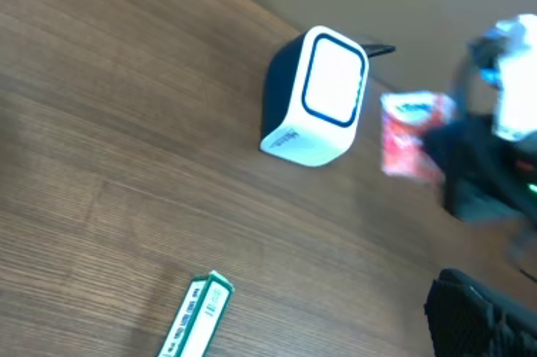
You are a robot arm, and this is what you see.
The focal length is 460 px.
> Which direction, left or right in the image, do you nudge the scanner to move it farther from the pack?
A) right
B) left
B) left
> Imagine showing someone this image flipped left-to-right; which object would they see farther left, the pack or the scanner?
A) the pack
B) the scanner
A) the pack
